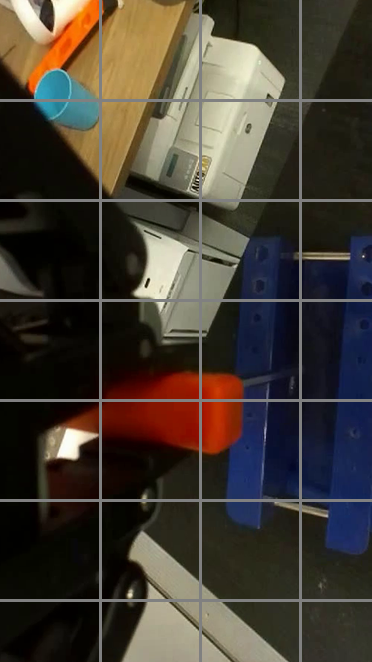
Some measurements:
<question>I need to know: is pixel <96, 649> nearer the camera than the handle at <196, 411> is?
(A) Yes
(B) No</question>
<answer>A</answer>
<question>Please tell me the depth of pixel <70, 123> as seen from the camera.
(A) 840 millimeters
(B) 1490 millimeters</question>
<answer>A</answer>
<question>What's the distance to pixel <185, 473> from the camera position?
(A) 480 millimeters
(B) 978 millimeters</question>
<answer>A</answer>
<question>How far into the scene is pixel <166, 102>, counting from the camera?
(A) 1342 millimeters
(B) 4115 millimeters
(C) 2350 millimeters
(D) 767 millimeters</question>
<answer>A</answer>
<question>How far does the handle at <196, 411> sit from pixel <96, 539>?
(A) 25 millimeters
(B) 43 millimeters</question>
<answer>B</answer>
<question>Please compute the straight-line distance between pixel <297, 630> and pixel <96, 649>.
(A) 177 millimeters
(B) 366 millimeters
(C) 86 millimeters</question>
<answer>B</answer>
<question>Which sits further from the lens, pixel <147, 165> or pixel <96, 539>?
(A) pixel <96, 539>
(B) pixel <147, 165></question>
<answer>B</answer>
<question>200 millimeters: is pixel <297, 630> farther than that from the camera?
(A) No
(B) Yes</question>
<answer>B</answer>
